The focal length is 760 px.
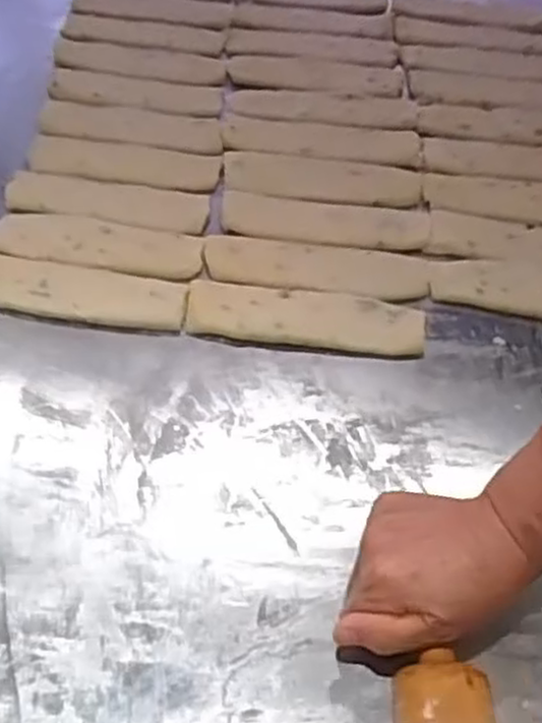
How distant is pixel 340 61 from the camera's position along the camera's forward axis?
2.873 feet

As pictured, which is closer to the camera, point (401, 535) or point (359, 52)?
point (401, 535)

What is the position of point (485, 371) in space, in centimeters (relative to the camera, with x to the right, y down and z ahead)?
(17.0, 0.8, 61.7)

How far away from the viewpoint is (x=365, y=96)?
840 mm

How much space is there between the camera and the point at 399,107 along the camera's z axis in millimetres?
825

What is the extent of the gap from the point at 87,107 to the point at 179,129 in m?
0.10

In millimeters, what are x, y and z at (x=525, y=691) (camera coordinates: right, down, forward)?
(151, 196, 468)

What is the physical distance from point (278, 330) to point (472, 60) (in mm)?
483

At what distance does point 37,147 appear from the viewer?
74.1 centimetres

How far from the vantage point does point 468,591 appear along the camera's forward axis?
0.42 m

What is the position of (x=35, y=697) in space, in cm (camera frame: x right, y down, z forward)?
(-13.7, 19.4, 44.1)

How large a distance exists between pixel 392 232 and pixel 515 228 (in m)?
0.11

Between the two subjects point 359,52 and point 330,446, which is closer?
point 330,446

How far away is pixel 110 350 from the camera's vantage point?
604mm

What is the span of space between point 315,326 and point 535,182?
0.30m

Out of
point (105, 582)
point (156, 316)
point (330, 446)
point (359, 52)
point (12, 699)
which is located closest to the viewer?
point (12, 699)

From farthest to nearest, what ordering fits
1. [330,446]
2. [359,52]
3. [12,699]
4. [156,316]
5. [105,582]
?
[359,52]
[156,316]
[330,446]
[105,582]
[12,699]

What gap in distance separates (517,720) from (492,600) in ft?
0.30

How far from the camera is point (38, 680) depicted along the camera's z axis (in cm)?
44.8

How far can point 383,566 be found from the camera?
432mm

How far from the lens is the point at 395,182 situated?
750mm

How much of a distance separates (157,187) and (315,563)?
0.40 m
